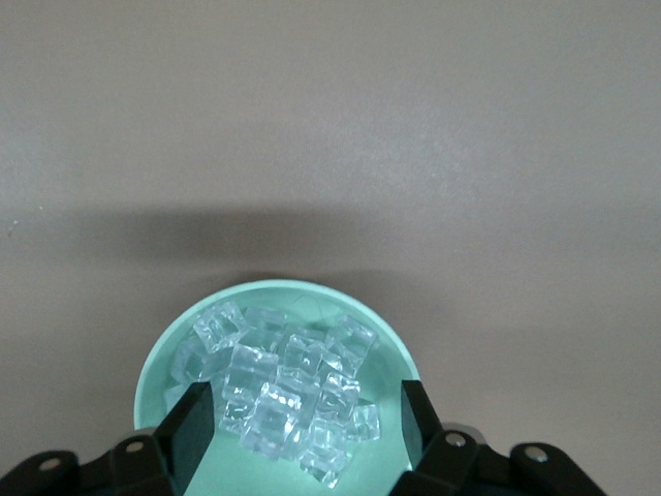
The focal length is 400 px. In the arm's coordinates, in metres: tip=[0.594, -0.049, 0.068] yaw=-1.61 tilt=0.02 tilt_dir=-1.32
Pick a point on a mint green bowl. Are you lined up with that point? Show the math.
Mint green bowl: pixel (230, 470)
Going straight down, the gripper lands at: (310, 350)
Offset right in the picture ≈ -0.044 m
Offset up in the picture ≈ -0.064 m
Picture right, in the arm's axes = (cos(yaw), sin(yaw)) = (cos(-1.61), sin(-1.61)) = (-0.039, -0.999)
Picture up, in the arm's axes = (-sin(yaw), cos(yaw)) = (0.999, -0.039)
Move = offset right × picture right + offset up × picture up = -0.044 × (-0.039, -0.999) + (-0.064) × (0.999, -0.039) = (-0.062, 0.046) m
New position = tip + move = (0.594, -0.049) + (-0.062, 0.046) = (0.532, -0.003) m
Length of the move = √((-0.062)² + 0.046²) = 0.077 m
Lined up (within 0.02 m)? 0.077 ≥ 0.02, so no
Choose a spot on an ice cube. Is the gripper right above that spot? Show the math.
Ice cube: pixel (341, 390)
Going straight down, the gripper lands at: (310, 350)
Offset right in the picture ≈ 0.017 m
Offset up in the picture ≈ -0.021 m
Picture right, in the arm's axes = (cos(yaw), sin(yaw)) = (cos(-1.61), sin(-1.61)) = (-0.039, -0.999)
Picture up, in the arm's axes = (-sin(yaw), cos(yaw)) = (0.999, -0.039)
Move = offset right × picture right + offset up × picture up = 0.017 × (-0.039, -0.999) + (-0.021) × (0.999, -0.039) = (-0.022, -0.016) m
New position = tip + move = (0.594, -0.049) + (-0.022, -0.016) = (0.572, -0.065) m
Length of the move = √((-0.022)² + (-0.016)²) = 0.027 m
Lined up (within 0.02 m)? 0.027 ≥ 0.02, so no
